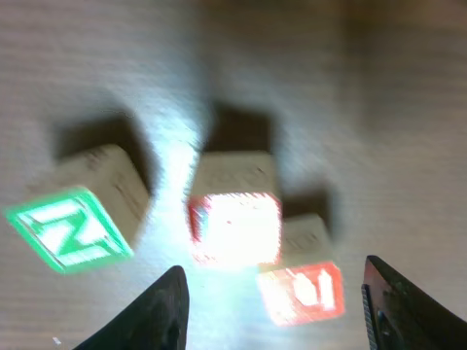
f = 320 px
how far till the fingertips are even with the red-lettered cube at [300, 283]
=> Around 0.8 inches.
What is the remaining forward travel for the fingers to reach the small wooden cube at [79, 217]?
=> Around 0.4 inches.
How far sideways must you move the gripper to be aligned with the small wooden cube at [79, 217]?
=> Left: 2.3 inches.
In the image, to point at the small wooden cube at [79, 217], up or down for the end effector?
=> Up.
